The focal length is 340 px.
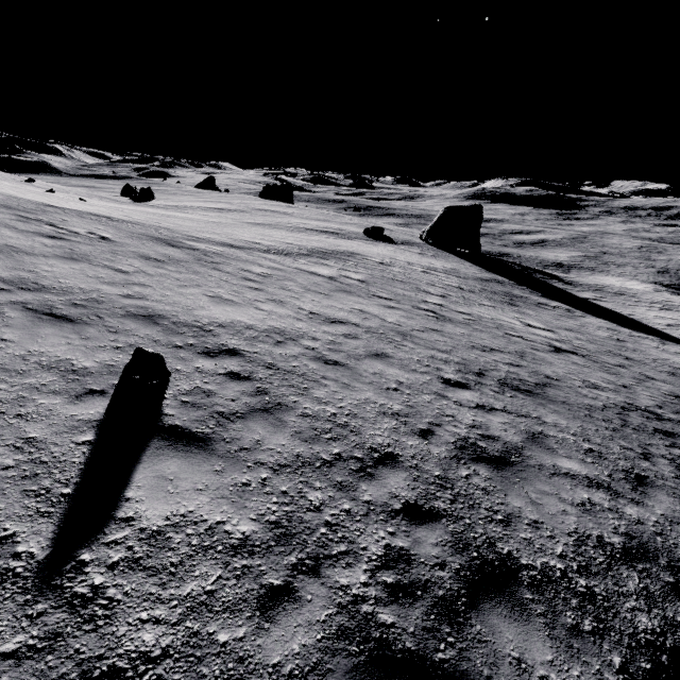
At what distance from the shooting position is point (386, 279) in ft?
61.9

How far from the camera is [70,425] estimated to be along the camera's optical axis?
186 inches

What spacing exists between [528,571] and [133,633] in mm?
4746

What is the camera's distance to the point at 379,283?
17.7 meters

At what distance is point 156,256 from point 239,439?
9.97m

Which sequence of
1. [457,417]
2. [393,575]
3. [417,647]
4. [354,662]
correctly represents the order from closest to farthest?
[354,662]
[417,647]
[393,575]
[457,417]

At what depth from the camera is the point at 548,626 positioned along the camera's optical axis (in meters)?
4.07

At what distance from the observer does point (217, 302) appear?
9.98m

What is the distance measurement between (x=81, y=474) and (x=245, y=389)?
9.46ft

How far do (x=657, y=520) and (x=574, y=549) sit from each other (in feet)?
8.18

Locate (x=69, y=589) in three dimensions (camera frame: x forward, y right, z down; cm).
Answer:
(311, -247, 228)

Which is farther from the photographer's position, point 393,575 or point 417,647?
point 393,575

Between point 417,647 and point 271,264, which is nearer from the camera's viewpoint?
point 417,647

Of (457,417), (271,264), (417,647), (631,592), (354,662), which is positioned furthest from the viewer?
(271,264)

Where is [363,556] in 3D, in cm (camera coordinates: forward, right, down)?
(424, 30, 270)

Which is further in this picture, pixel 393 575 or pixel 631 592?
pixel 631 592

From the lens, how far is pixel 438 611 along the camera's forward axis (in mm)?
3898

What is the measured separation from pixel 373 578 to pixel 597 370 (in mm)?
13486

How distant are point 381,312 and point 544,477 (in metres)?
7.91

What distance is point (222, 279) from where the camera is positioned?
12.1m

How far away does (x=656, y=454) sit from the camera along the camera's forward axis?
8.45 m

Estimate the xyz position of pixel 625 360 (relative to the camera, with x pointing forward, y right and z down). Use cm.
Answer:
(1588, 1332, 97)

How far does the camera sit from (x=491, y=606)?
412cm
